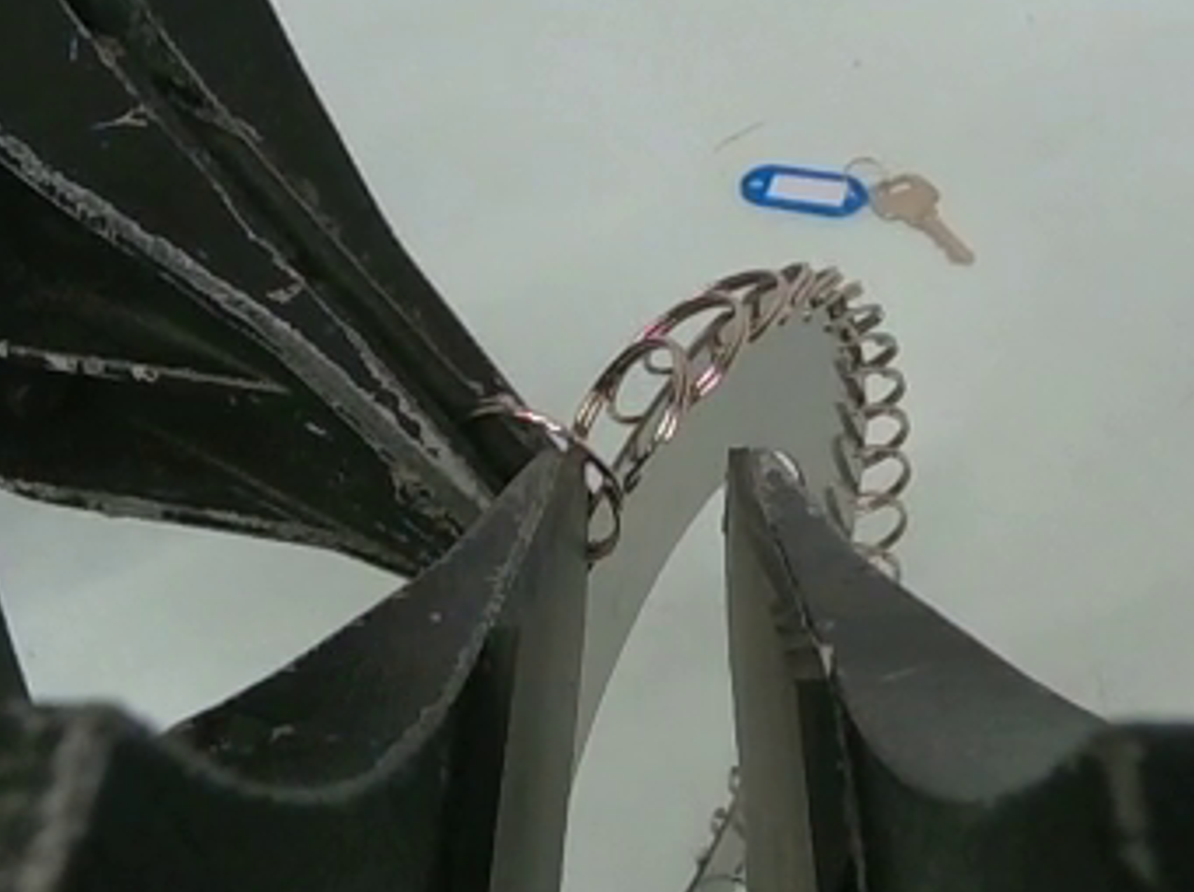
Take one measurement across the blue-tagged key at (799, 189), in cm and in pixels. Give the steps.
Physical span ≈ 4.8 cm
Edges: (740, 184), (865, 196)
Apparent span = √((865 - 740)² + (196 - 184)²) = 126 px
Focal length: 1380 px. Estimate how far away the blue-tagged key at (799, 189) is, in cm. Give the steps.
Distance from the camera = focal length × physical span / apparent span = 1380 × 4.8 / 126 = 52.6 cm
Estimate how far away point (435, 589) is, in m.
0.102
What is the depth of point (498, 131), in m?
0.569
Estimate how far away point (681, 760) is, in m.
0.368
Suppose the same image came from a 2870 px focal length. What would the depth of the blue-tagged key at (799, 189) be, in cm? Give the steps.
Distance from the camera = focal length × physical span / apparent span = 2870 × 4.8 / 126 = 109.3 cm
